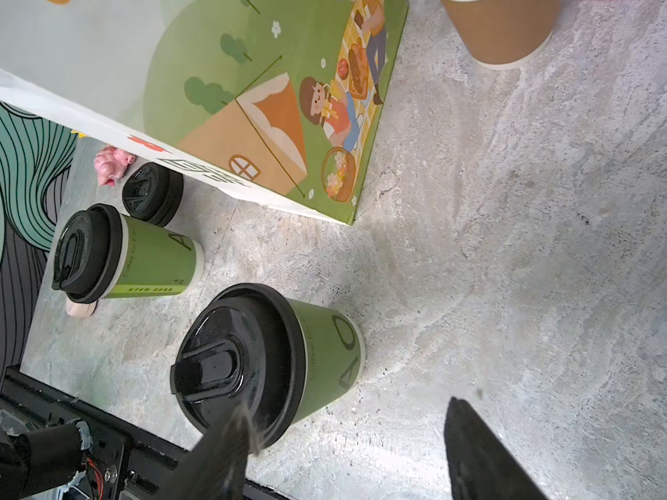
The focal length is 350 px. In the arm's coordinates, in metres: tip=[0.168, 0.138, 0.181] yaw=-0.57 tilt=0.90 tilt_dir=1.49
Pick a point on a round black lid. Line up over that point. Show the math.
Round black lid: pixel (84, 241)
Going straight down, the gripper lands at: (471, 366)
Error right in the picture ≈ -0.303 m
Error up in the picture ≈ 0.096 m
Picture right, in the arm's axes = (cos(yaw), sin(yaw)) = (cos(-0.57), sin(-0.57)) = (0.842, -0.540)
Picture up, in the arm's axes = (-sin(yaw), cos(yaw)) = (0.540, 0.842)
Move = error right × picture right + error up × picture up = -0.303 × (0.842, -0.540) + 0.096 × (0.540, 0.842) = (-0.203, 0.244) m
New position = tip + move = (0.168, 0.138) + (-0.203, 0.244) = (-0.035, 0.382) m
Length of the move = √((-0.203)² + 0.244²) = 0.317 m
Lined up to begin with (within 0.02 m)? 0.317 ≥ 0.02, so no
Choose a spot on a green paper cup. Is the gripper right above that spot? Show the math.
Green paper cup: pixel (119, 256)
Going straight down, the gripper lands at: (471, 366)
Error right in the picture ≈ -0.279 m
Error up in the picture ≈ 0.084 m
Picture right, in the arm's axes = (cos(yaw), sin(yaw)) = (cos(-0.57), sin(-0.57)) = (0.842, -0.540)
Picture up, in the arm's axes = (-sin(yaw), cos(yaw)) = (0.540, 0.842)
Move = error right × picture right + error up × picture up = -0.279 × (0.842, -0.540) + 0.084 × (0.540, 0.842) = (-0.190, 0.221) m
New position = tip + move = (0.168, 0.138) + (-0.190, 0.221) = (-0.022, 0.359) m
Length of the move = √((-0.190)² + 0.221²) = 0.291 m
Lined up (within 0.02 m)? 0.291 ≥ 0.02, so no
